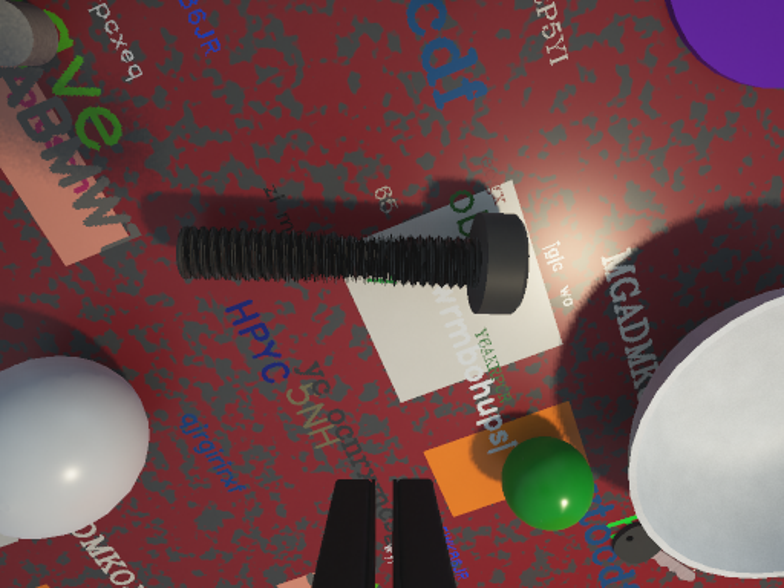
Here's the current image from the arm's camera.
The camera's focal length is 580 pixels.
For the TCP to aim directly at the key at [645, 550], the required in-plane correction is 0.135 m to the right and 0.152 m down.
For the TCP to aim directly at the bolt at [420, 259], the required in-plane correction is 0.013 m to the right and 0.017 m up.
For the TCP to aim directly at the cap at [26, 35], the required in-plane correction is 0.112 m to the left and 0.091 m up.
